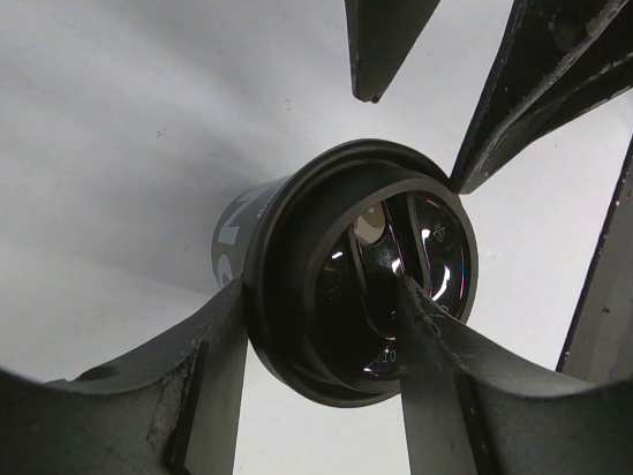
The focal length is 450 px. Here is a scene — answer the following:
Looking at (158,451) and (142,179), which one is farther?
(142,179)

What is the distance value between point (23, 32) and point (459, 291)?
7.78 inches

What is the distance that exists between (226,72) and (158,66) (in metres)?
0.03

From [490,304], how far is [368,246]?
20.5 centimetres

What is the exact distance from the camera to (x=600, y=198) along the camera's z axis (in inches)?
14.16

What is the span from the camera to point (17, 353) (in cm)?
18.9

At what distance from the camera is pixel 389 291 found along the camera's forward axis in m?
0.14

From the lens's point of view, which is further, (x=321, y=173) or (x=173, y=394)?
(x=321, y=173)

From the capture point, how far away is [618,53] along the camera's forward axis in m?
0.12

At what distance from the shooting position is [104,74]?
0.640 feet

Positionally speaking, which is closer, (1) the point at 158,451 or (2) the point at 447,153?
(1) the point at 158,451

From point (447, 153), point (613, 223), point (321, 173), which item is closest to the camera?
point (321, 173)

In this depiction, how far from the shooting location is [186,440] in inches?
3.03

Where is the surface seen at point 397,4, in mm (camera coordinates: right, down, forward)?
(28, -81, 154)

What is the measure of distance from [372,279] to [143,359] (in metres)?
0.08

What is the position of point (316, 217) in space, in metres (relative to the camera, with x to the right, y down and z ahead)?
(0.000, -0.006, 0.131)

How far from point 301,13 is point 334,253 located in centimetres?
15.8

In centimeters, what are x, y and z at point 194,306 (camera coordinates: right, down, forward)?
(-5.9, 3.3, 22.0)

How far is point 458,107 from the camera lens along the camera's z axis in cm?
28.4

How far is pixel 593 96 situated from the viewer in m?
0.14

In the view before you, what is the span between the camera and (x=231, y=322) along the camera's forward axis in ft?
0.37

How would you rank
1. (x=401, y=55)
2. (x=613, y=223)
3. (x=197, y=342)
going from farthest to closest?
(x=613, y=223) → (x=401, y=55) → (x=197, y=342)

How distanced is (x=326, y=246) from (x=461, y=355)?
0.05 meters
